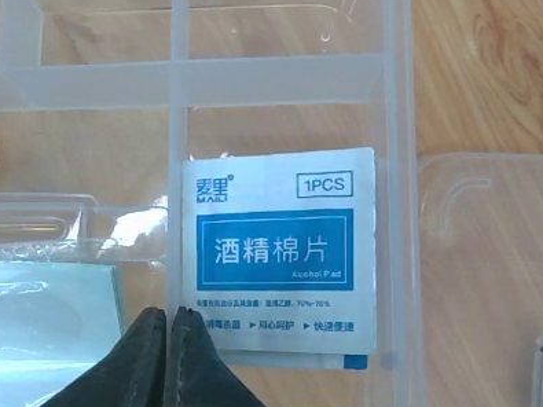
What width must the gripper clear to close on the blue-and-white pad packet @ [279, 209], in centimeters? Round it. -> It's about 5 centimeters across.
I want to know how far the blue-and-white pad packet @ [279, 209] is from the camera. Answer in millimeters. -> The blue-and-white pad packet @ [279, 209] sits about 142 millimeters away.
